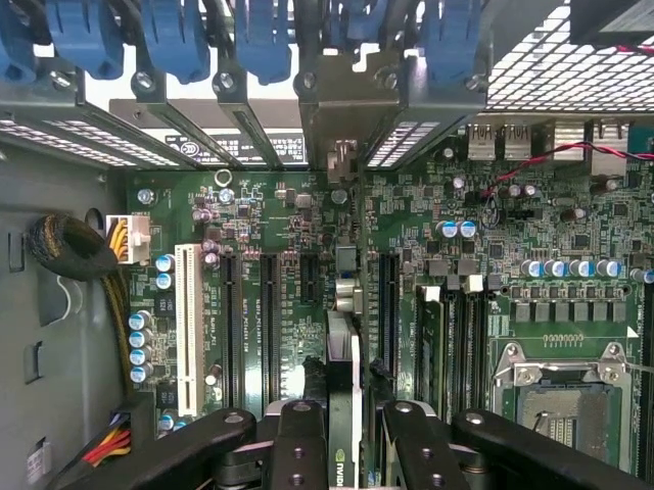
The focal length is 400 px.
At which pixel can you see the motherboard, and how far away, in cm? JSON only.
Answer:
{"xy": [285, 224], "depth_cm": 21.0}

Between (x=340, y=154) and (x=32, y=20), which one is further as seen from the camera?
(x=340, y=154)

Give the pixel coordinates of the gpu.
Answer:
(341, 357)

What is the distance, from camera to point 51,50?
97mm

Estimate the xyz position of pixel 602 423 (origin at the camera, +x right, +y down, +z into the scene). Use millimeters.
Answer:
(150, 94, 216)

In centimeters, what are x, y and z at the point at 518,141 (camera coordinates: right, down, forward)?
(9.3, -5.2, 19.3)

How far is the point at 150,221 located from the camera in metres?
0.208

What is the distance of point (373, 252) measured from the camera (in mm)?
210

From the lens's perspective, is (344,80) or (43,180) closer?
(344,80)

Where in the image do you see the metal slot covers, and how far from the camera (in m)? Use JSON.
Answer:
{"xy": [337, 107], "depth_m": 0.105}

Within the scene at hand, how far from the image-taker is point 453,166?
209 millimetres

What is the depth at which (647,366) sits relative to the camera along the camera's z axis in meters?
0.209

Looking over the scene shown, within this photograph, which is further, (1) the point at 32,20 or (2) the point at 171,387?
(2) the point at 171,387

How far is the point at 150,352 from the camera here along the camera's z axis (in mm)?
208

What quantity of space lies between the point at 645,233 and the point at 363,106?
0.644 feet

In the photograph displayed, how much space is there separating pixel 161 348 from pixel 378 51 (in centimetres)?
17.9

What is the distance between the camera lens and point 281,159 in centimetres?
20.5

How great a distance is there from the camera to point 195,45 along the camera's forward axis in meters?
0.087

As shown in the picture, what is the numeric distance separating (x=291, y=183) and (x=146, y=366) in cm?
12.1
